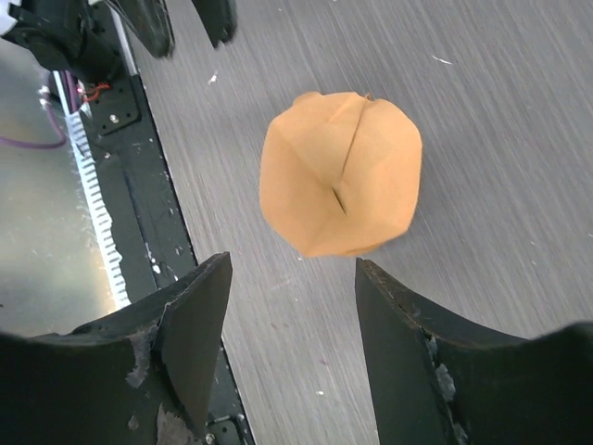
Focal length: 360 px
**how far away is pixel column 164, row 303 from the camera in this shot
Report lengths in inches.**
3.6 inches

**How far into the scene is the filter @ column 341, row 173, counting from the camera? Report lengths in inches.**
11.4 inches

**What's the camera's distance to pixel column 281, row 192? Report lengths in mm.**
247 millimetres

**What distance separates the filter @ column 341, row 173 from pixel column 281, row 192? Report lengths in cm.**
6.5 centimetres

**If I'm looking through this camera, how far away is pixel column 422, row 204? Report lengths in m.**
0.420 metres

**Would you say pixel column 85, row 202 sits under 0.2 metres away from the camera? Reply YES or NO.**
NO

